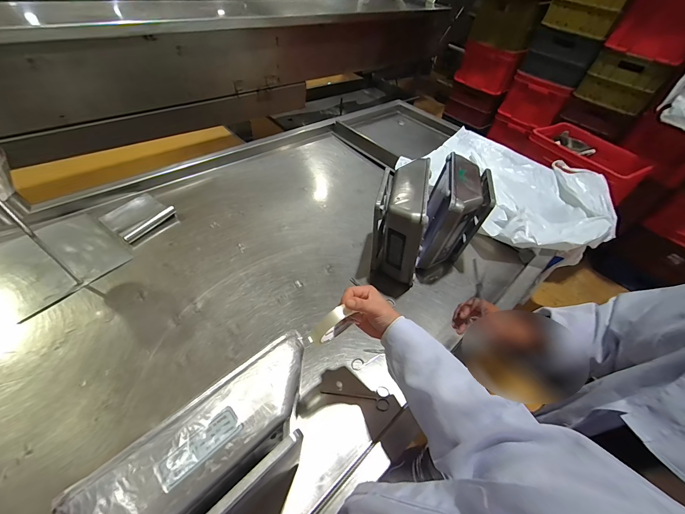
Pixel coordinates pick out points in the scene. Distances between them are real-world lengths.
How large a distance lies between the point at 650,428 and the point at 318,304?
591 millimetres

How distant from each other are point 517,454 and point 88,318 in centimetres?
83.5

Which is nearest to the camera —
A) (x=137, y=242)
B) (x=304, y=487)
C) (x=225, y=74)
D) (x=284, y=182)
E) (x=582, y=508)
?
(x=582, y=508)

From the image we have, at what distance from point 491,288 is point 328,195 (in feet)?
1.962

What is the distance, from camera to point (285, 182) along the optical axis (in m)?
1.068

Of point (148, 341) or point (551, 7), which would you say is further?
point (551, 7)

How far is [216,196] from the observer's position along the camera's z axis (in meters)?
0.974

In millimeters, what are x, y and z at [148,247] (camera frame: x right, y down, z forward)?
(-521, -26, 808)

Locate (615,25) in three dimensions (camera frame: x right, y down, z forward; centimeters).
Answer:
(122.0, -103.0, 133.8)

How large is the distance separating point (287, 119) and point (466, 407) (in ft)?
7.241

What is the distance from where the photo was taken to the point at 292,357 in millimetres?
410

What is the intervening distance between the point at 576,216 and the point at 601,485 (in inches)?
41.70

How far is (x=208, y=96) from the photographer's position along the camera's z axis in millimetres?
1437

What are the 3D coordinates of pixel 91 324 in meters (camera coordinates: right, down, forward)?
(-0.556, 0.150, 0.666)

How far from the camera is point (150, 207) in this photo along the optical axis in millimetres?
895

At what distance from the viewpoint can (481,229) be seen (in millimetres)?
907

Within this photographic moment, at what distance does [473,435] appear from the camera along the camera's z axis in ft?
1.179

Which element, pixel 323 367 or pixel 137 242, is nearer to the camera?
pixel 323 367

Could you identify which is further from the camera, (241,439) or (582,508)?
(241,439)

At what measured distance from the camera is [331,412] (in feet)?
1.910

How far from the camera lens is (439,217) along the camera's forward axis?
2.516 feet

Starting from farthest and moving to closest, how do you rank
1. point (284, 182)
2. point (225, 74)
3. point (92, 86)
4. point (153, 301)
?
point (225, 74) > point (92, 86) > point (284, 182) > point (153, 301)

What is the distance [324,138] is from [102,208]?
0.871 m
